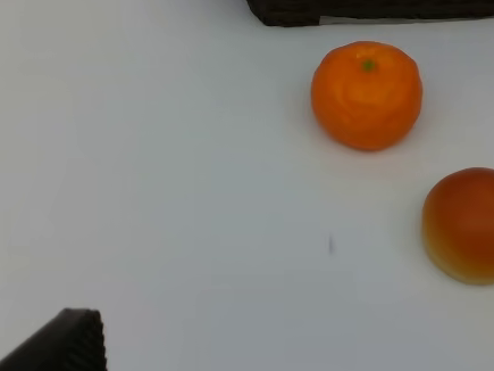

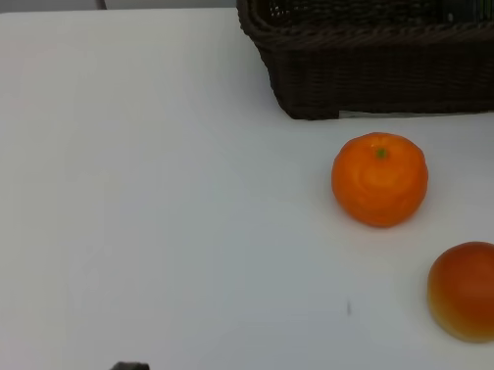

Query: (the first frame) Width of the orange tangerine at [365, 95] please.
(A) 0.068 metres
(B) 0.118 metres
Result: A
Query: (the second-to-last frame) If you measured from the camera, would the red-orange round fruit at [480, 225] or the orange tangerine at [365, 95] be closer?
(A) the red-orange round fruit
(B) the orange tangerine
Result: A
